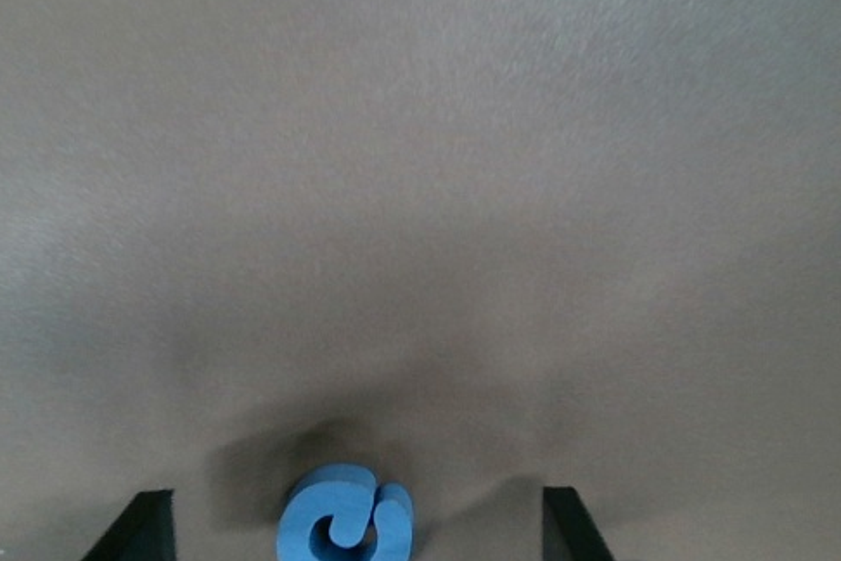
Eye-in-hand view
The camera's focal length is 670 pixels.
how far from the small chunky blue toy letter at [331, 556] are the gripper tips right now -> 1.3 cm.
